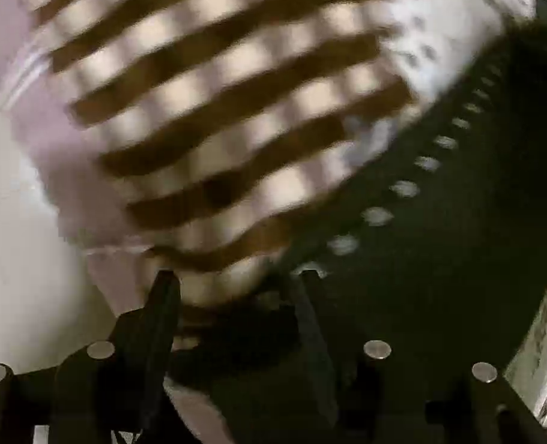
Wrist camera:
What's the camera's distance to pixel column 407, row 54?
0.181 m

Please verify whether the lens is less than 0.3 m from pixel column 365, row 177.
yes

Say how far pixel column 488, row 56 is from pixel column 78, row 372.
0.305 m

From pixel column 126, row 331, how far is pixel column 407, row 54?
0.189 m

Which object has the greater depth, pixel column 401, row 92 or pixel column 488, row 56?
pixel column 488, row 56

